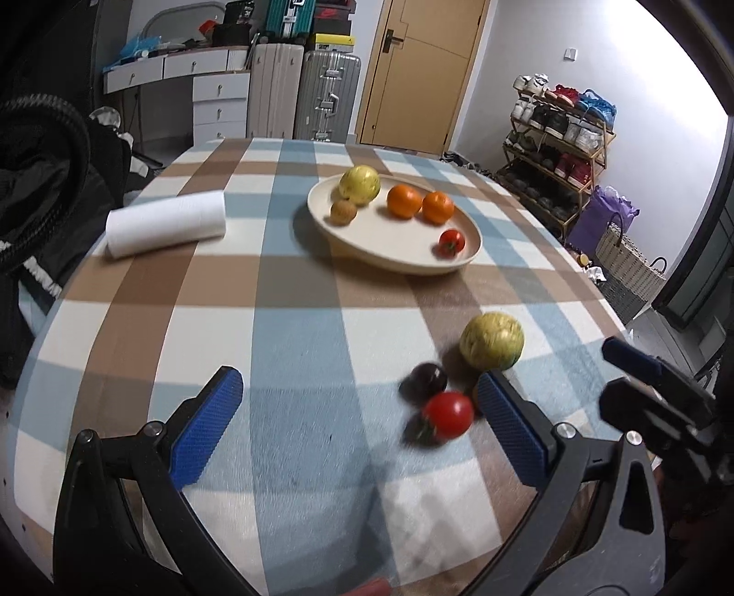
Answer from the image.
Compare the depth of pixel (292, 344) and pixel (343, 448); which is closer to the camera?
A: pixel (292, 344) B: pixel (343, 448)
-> B
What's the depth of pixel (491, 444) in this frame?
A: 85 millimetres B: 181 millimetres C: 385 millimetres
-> B
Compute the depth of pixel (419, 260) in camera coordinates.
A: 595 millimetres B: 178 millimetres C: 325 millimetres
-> C
